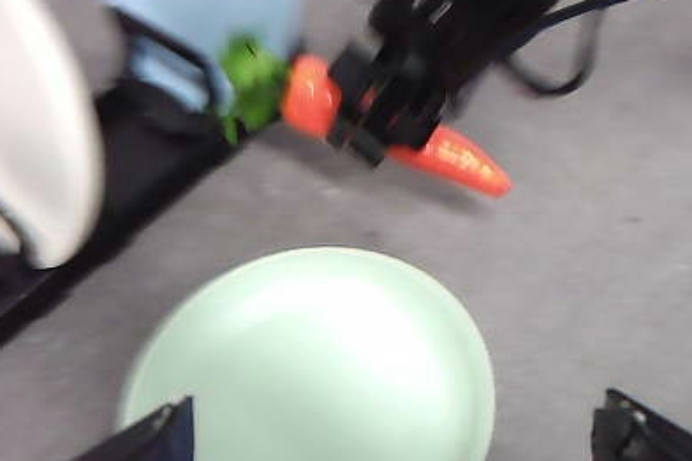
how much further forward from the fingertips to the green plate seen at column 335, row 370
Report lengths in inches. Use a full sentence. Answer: Measured along the approach axis, the fingertips are short of the green plate seen at column 335, row 370 by 11.6in.
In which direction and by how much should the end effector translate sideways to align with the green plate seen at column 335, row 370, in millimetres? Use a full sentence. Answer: Measured sideways from the fingers, the position of the green plate seen at column 335, row 370 is 35mm to the left.
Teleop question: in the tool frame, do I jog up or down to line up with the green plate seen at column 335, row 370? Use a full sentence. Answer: For pointing at the green plate seen at column 335, row 370, the required vertical shift in the gripper frame is down.
